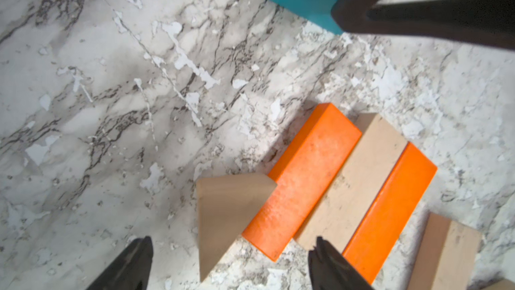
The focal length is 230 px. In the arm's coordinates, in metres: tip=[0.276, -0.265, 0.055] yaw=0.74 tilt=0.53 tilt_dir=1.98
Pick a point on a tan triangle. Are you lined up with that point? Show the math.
Tan triangle: pixel (230, 207)
Spot straight below the gripper: (222, 232)
Gap right in the picture ≈ 0.004 m
Gap up in the picture ≈ 0.011 m
Picture right, in the arm's axes = (cos(yaw), sin(yaw)) = (cos(0.74), sin(0.74)) = (0.738, 0.674)
Picture up, in the arm's axes = (-sin(yaw), cos(yaw)) = (-0.674, 0.738)
Move = gap right × picture right + gap up × picture up = 0.004 × (0.738, 0.674) + 0.011 × (-0.674, 0.738) = (-0.004, 0.011) m
New position = tip + move = (0.276, -0.265) + (-0.004, 0.011) = (0.272, -0.254) m
Length of the move = √((-0.004)² + 0.011²) = 0.012 m
Lined up (within 0.02 m)? 0.012 < 0.02, so yes
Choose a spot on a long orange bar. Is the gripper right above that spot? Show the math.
Long orange bar: pixel (307, 167)
Spot straight below the gripper: (222, 232)
Gap right in the picture ≈ 0.052 m
Gap up in the picture ≈ 0.026 m
Picture right, in the arm's axes = (cos(yaw), sin(yaw)) = (cos(0.74), sin(0.74)) = (0.738, 0.674)
Picture up, in the arm's axes = (-sin(yaw), cos(yaw)) = (-0.674, 0.738)
Move = gap right × picture right + gap up × picture up = 0.052 × (0.738, 0.674) + 0.026 × (-0.674, 0.738) = (0.021, 0.054) m
New position = tip + move = (0.276, -0.265) + (0.021, 0.054) = (0.297, -0.211) m
Length of the move = √(0.021² + 0.054²) = 0.058 m
Lined up (within 0.02 m)? 0.058 ≥ 0.02, so no
